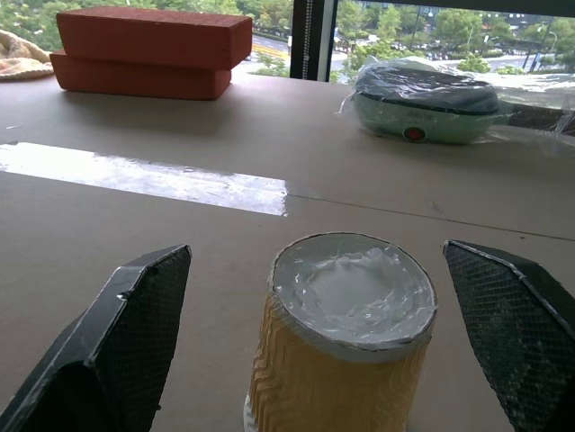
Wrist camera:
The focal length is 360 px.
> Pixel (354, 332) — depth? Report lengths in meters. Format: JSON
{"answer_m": 0.087}
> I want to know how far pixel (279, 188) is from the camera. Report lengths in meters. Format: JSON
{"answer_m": 0.302}
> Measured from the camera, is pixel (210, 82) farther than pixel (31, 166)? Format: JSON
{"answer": true}
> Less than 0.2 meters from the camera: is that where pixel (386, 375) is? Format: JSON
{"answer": true}
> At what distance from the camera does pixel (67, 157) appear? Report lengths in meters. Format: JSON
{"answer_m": 0.324}
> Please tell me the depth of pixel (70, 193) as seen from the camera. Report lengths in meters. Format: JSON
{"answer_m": 0.279}
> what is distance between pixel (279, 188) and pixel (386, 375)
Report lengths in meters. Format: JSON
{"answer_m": 0.219}
